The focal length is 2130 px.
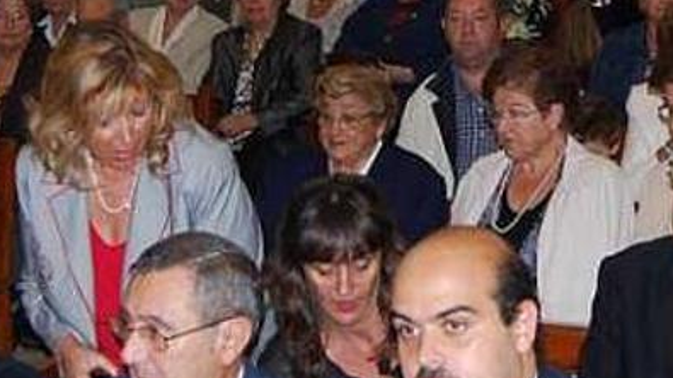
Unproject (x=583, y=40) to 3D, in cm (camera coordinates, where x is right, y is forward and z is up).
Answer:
(105, 917, 63)

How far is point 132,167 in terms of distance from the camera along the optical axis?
4.73 meters

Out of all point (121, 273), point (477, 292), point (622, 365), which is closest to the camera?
point (477, 292)

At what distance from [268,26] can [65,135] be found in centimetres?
353

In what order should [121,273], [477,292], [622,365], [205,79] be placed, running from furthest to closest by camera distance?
[205,79]
[121,273]
[622,365]
[477,292]

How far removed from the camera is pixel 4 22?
812 centimetres

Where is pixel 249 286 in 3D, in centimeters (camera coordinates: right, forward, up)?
(-14, 336, -15)

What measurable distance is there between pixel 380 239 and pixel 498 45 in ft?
8.47

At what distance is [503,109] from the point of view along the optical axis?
5.10 m

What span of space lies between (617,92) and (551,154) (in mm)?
1925

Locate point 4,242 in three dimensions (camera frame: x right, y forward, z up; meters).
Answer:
(-1.03, 6.57, -0.17)

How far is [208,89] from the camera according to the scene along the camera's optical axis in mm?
8064

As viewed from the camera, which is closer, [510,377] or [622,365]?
[510,377]

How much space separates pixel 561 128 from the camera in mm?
5137

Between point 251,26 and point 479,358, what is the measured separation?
5433mm

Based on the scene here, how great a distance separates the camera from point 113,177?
4.74 meters

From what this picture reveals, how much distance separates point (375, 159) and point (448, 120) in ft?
3.64

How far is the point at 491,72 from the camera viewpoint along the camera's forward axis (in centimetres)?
524

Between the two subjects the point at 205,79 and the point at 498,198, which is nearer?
the point at 498,198

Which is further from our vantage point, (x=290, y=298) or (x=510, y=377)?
(x=290, y=298)

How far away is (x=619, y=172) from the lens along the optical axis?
511cm

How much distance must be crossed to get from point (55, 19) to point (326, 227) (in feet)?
17.5

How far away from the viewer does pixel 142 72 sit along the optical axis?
4655 millimetres
